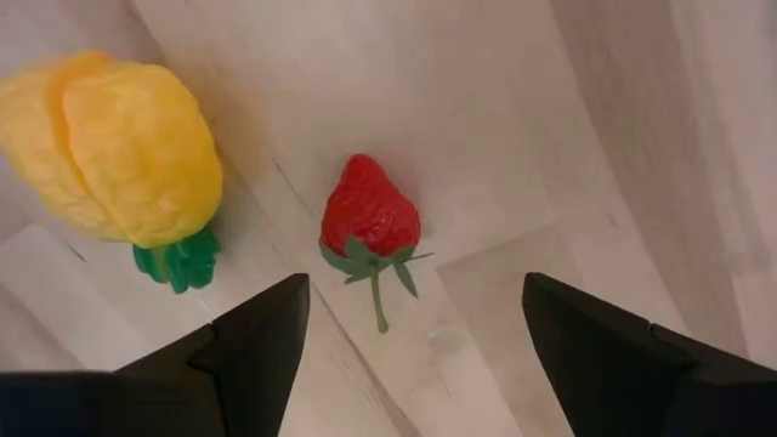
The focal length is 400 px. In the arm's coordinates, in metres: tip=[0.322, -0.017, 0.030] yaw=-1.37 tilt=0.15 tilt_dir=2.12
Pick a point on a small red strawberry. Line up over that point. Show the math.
Small red strawberry: pixel (370, 223)
Spot straight below the gripper: (429, 231)
Offset right in the image ≈ -0.016 m
Offset up in the image ≈ 0.015 m
Image right, in the arm's axes = (cos(yaw), sin(yaw)) = (cos(-1.37), sin(-1.37)) = (0.199, -0.980)
Image up, in the arm's axes = (-sin(yaw), cos(yaw)) = (0.980, 0.199)
Move = offset right × image right + offset up × image up = -0.016 × (0.199, -0.980) + 0.015 × (0.980, 0.199) = (0.012, 0.019) m
New position = tip + move = (0.322, -0.017) + (0.012, 0.019) = (0.334, 0.002) m
Distance to move = √(0.012² + 0.019²) = 0.022 m
Lined up before the move (within 0.02 m)? 0.022 ≥ 0.02, so no
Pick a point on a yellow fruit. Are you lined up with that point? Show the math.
Yellow fruit: pixel (106, 138)
Spot straight below the gripper: (429, 231)
Offset right in the image ≈ -0.080 m
Offset up in the image ≈ 0.041 m
Image right, in the arm's axes = (cos(yaw), sin(yaw)) = (cos(-1.37), sin(-1.37)) = (0.199, -0.980)
Image up, in the arm's axes = (-sin(yaw), cos(yaw)) = (0.980, 0.199)
Move = offset right × image right + offset up × image up = -0.080 × (0.199, -0.980) + 0.041 × (0.980, 0.199) = (0.024, 0.087) m
New position = tip + move = (0.322, -0.017) + (0.024, 0.087) = (0.346, 0.070) m
Distance to move = √(0.024² + 0.087²) = 0.090 m
Lined up (within 0.02 m)? 0.090 ≥ 0.02, so no
